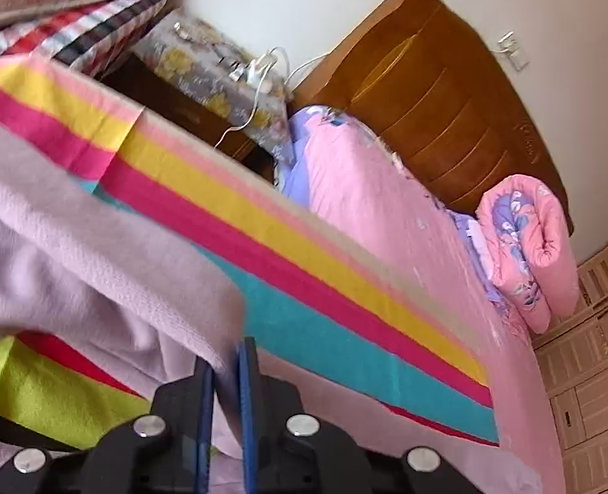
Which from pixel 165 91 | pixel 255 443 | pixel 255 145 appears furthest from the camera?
pixel 255 145

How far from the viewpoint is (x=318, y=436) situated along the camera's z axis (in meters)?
0.07

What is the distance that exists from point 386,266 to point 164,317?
430 mm

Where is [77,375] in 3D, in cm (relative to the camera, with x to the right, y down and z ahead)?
(-11.6, 6.8, 17.1)

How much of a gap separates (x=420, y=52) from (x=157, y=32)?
34.64 inches

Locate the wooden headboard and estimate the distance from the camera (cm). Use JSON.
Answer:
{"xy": [528, 150], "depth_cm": 159.8}

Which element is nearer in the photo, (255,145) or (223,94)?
(223,94)

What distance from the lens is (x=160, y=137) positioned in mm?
325

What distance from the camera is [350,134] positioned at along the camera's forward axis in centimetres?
114.9

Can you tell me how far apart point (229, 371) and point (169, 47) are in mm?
1044

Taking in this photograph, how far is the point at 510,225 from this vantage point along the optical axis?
146.4cm

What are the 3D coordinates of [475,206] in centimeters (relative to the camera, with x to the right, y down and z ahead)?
(81.7, -18.8, 170.4)

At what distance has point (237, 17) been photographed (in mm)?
1218

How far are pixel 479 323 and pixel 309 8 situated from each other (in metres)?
1.20

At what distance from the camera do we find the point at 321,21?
125.0 centimetres

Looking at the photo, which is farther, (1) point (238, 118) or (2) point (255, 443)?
(1) point (238, 118)

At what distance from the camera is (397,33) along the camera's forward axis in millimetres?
1190

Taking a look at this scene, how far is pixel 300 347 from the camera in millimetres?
312
